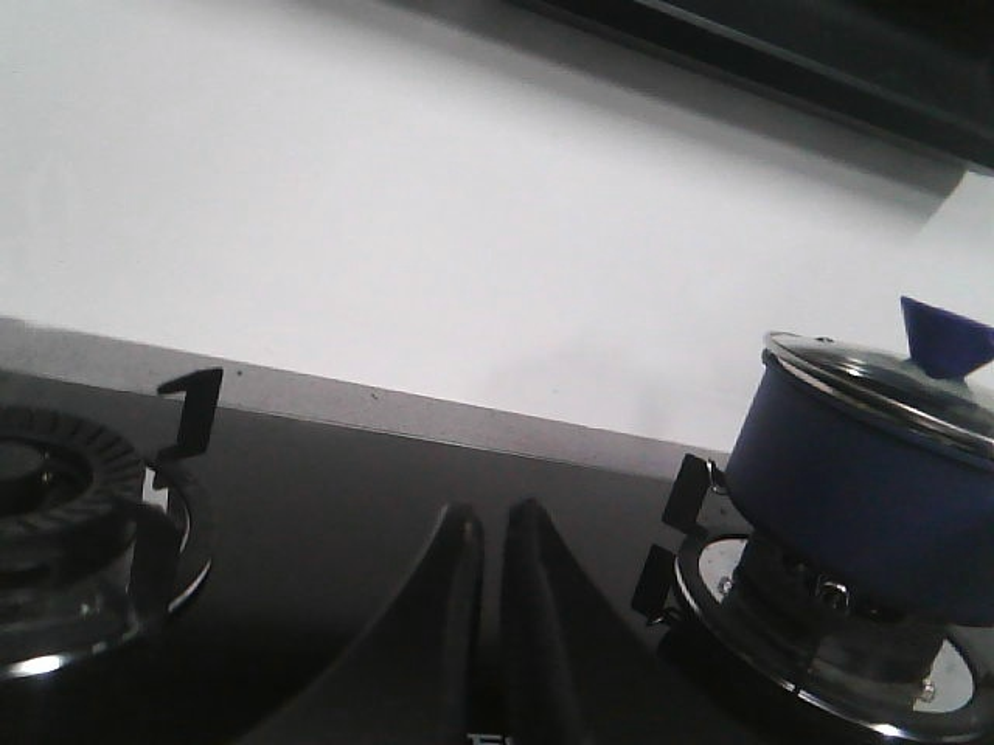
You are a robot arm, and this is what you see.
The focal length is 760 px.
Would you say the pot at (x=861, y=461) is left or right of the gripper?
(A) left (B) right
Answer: B
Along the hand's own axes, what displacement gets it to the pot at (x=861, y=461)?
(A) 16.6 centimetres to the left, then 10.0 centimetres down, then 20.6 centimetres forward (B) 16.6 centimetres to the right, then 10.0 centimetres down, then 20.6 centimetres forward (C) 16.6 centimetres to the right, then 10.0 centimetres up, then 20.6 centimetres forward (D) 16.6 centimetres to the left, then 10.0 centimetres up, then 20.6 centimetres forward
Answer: B
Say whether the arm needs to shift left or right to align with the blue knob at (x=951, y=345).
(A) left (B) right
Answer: B
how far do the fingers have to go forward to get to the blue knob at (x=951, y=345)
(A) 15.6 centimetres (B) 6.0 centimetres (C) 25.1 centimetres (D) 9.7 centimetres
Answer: C
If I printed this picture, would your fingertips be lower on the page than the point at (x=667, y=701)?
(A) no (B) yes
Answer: A
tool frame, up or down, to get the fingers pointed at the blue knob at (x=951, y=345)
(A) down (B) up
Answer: A
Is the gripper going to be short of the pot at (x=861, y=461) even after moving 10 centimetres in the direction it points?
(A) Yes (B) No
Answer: A
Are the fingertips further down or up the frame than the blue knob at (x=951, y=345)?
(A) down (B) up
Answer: A
